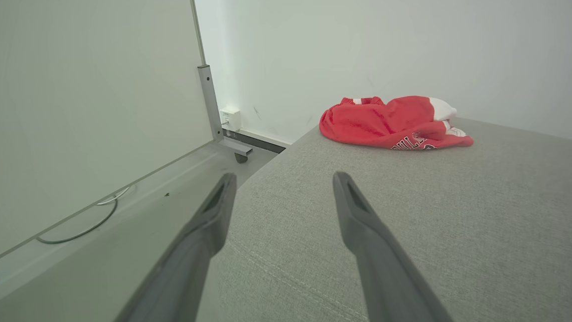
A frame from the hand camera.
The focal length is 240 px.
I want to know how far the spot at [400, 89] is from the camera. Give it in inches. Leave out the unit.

27.3

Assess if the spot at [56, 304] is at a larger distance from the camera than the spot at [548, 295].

Yes.

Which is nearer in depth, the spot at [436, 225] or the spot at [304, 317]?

spot at [304, 317]

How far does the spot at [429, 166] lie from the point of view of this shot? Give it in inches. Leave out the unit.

13.3

